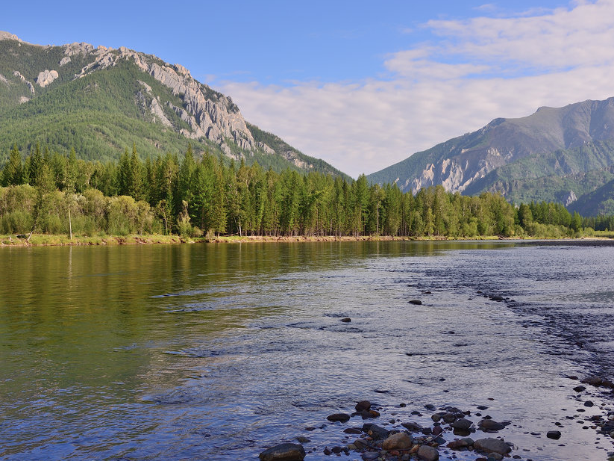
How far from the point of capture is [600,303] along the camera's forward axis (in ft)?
106

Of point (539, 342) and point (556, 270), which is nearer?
point (539, 342)

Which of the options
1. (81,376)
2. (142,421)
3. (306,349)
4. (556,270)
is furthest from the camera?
(556,270)

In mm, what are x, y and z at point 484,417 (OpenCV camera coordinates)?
(4667, 4892, 12438)

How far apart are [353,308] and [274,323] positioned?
7.08 meters

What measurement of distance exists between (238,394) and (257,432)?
3.08 metres

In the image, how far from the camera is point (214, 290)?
1573 inches

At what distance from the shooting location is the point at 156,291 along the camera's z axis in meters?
38.2

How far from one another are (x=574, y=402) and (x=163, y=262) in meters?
62.2

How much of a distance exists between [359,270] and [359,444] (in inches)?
1974

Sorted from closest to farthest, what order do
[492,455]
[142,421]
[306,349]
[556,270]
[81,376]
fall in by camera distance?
[492,455] < [142,421] < [81,376] < [306,349] < [556,270]

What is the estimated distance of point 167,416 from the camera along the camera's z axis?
1309cm

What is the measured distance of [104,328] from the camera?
80.1ft

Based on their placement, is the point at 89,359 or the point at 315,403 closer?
the point at 315,403

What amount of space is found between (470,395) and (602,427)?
3677 millimetres

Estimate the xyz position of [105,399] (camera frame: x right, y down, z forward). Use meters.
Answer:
(-5.61, 4.74, 14.37)

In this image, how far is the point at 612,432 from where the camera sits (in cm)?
1120

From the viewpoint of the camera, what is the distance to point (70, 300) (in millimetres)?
33388

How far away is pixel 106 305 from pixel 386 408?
23.0 m

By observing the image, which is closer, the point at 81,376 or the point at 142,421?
the point at 142,421

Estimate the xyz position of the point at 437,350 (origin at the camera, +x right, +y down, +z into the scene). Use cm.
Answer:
(551, 502, 2006)

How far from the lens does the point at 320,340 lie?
22282 millimetres

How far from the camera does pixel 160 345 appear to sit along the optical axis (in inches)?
824
